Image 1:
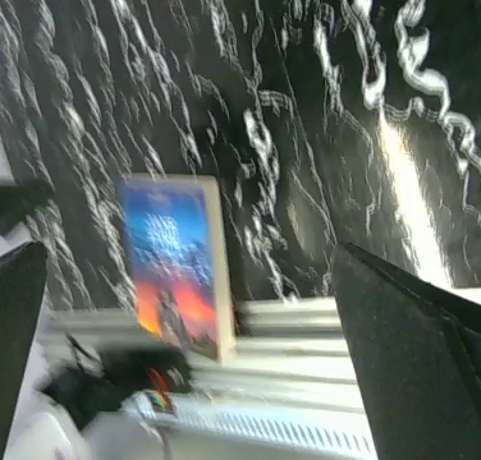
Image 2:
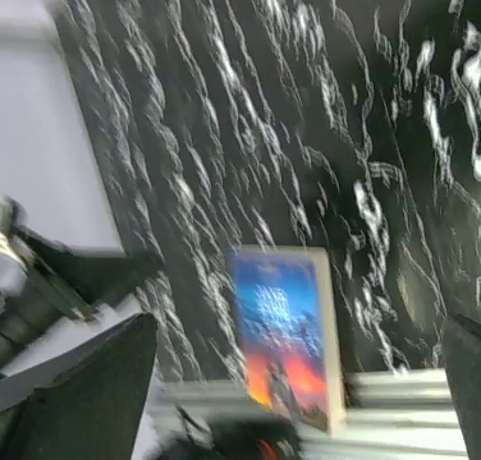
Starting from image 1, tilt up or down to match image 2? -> Up.
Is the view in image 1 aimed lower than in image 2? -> Yes.
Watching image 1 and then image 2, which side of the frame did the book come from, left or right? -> Left.
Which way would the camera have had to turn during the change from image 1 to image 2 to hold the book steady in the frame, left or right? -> Right.
